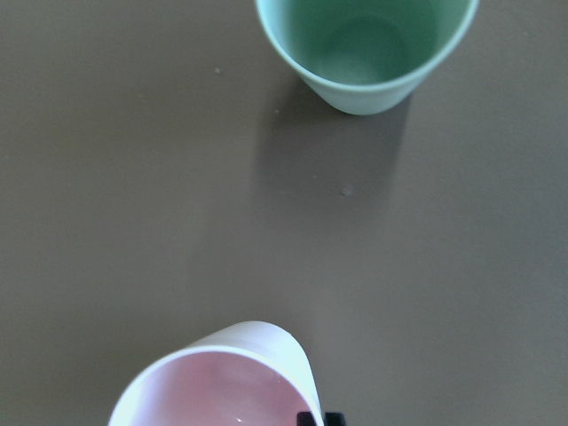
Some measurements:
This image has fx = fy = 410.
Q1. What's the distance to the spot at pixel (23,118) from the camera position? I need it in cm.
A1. 26.5

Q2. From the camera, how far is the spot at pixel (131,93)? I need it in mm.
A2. 250

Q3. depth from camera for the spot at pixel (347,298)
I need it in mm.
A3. 224

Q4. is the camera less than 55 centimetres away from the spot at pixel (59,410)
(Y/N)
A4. Y

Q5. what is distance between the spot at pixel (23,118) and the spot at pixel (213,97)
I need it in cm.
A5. 13.0

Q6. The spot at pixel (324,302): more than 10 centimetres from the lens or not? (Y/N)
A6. Y

